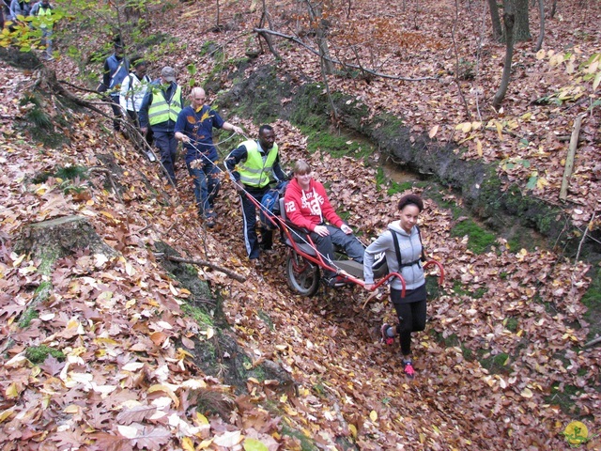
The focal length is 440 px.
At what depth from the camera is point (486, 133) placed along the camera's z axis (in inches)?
301

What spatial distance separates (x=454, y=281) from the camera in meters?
6.50

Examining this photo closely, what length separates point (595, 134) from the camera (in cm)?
671

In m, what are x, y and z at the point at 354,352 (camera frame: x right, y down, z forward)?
(0.71, 1.68, 5.85)

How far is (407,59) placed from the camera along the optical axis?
428 inches

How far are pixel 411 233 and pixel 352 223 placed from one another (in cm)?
259

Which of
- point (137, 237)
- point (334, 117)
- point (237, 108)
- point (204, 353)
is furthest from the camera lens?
point (237, 108)

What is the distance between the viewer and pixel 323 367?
4754 mm

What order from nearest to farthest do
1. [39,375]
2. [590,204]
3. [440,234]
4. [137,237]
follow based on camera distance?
[39,375]
[137,237]
[590,204]
[440,234]

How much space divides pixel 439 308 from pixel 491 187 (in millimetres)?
2119

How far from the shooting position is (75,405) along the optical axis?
2.55 m

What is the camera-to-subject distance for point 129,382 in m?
2.82

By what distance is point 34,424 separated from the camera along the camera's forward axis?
2406 millimetres

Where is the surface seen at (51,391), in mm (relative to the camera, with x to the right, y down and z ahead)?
(-1487, 988, 2637)

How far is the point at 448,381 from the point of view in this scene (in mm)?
5555

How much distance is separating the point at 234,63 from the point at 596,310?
10.8m

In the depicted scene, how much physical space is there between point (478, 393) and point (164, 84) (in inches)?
295

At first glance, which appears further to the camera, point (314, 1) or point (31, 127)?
point (314, 1)

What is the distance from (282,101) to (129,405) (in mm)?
9223

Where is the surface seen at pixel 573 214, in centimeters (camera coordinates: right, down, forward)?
(373, -15, 604)

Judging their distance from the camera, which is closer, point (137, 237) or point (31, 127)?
point (137, 237)

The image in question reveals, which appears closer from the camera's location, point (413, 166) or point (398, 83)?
point (413, 166)

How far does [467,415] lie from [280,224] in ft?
11.9
